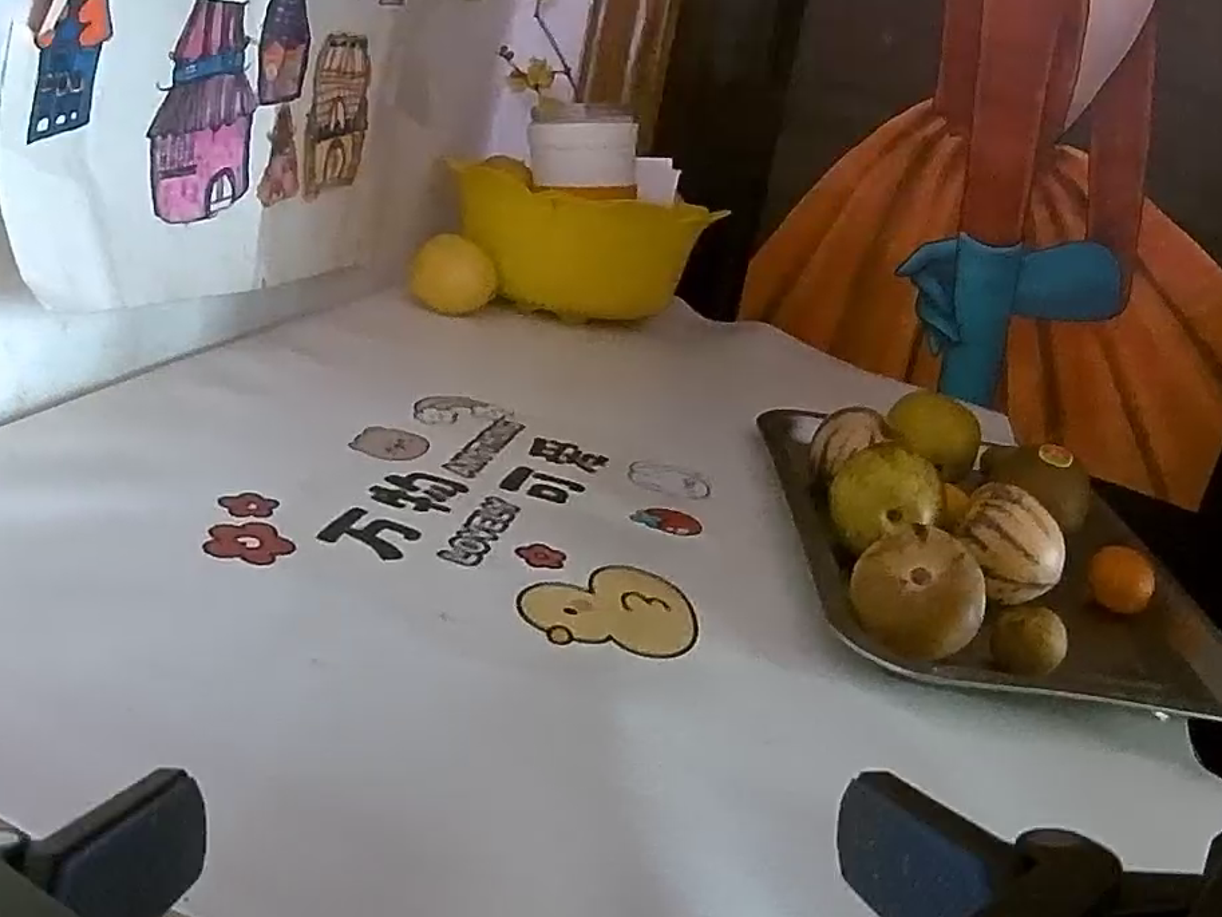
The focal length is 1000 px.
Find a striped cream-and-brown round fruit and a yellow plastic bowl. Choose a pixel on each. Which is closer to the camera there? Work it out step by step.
Striped cream-and-brown round fruit: pixel (1007, 532), depth ≈ 37.6 cm
Yellow plastic bowl: pixel (582, 260), depth ≈ 68.7 cm
Comparison: 37.6 < 68.7
Closer to the camera: striped cream-and-brown round fruit
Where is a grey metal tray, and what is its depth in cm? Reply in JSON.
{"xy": [1163, 659], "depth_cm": 36.7}
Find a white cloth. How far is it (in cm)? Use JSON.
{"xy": [449, 797], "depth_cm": 23.4}
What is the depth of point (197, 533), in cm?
32.8
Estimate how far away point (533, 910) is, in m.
0.205
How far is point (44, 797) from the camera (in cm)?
20.3
